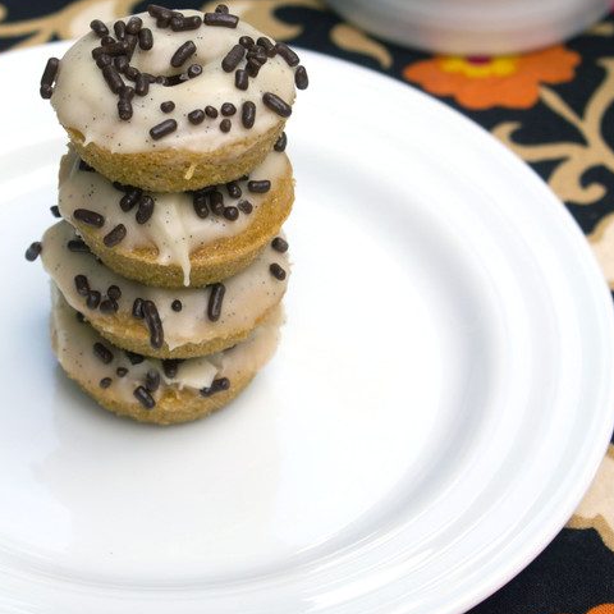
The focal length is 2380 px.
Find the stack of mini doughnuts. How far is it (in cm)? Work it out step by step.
Location: (169, 209)
Edges: (157, 420), (184, 12)
Size in pixels = √((184 − 157)² + (420 − 12)²) = 409 px
Actual size ≈ 7.4 cm
Distance from the camera = focal length × actual size / size in pixels = 2380 × 7.4 / 409 = 43.1 cm
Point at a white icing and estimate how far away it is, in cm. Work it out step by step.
Location: (202, 90)
Edges: (51, 101), (294, 85)
Size in pixels = √((294 − 51)² + (101 − 85)²) = 244 px
Actual size ≈ 4.3 cm
Distance from the camera = focal length × actual size / size in pixels = 2380 × 4.3 / 244 = 41.9 cm
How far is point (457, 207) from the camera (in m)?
0.486
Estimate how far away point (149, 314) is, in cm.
43.6
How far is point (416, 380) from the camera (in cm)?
46.5
